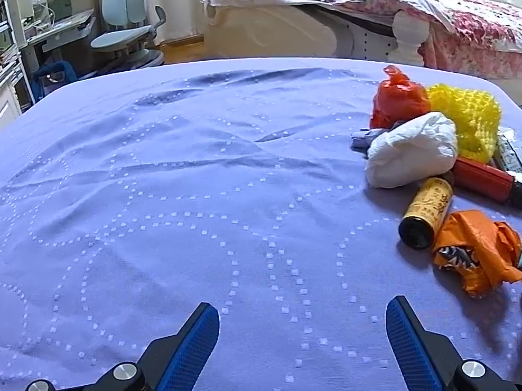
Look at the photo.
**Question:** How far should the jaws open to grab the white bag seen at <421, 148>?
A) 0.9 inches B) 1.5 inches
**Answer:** B

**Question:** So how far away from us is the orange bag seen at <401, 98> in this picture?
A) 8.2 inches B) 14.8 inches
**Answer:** A

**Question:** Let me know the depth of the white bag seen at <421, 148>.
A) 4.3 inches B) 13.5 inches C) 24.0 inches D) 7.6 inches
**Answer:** D

